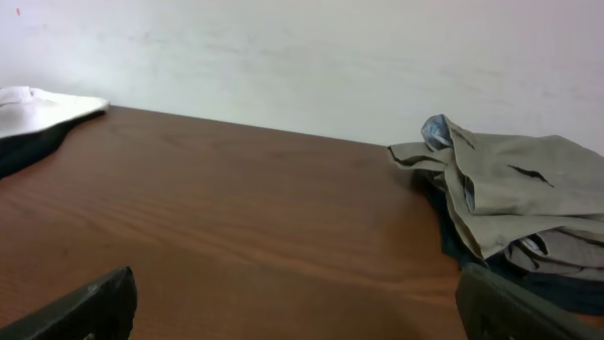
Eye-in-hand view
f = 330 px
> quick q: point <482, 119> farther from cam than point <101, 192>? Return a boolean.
True
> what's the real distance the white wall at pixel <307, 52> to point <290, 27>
2 inches.
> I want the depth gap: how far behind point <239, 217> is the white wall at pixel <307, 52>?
6 inches.
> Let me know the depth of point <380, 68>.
22 inches.
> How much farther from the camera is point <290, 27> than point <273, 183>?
3 inches.
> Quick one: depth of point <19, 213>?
14 inches.
